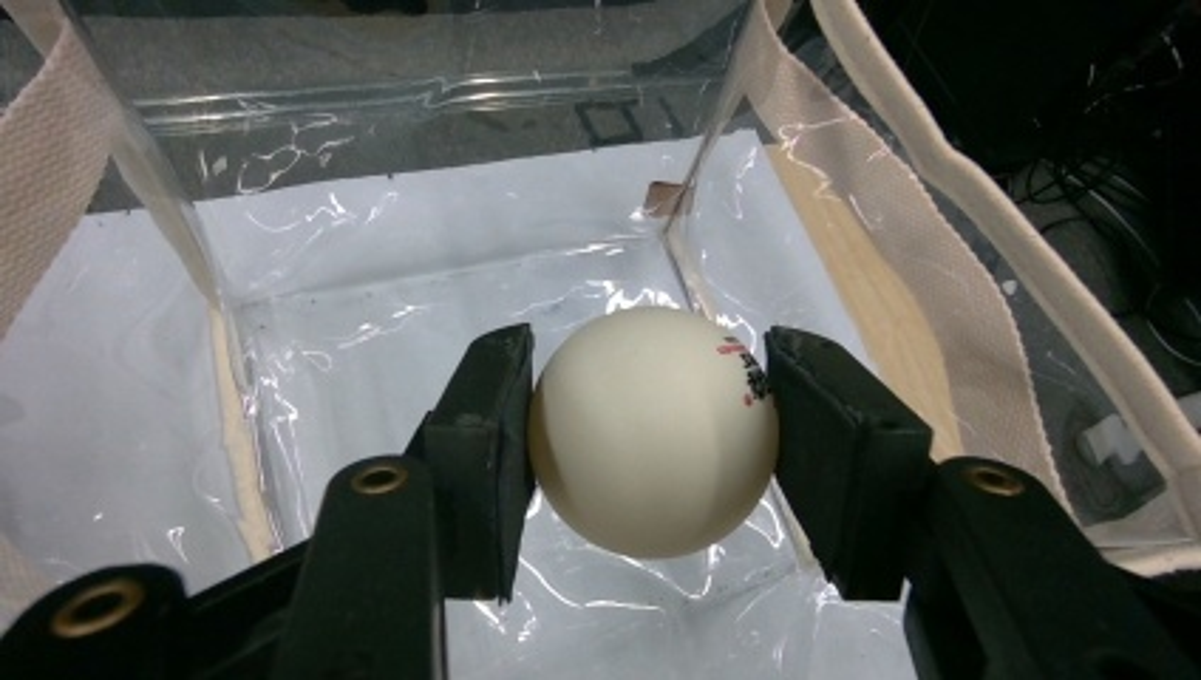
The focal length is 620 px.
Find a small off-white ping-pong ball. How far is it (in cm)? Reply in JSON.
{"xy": [652, 412], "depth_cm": 8.9}
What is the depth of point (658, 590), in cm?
28.6
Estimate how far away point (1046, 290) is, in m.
0.137
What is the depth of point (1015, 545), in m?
0.060
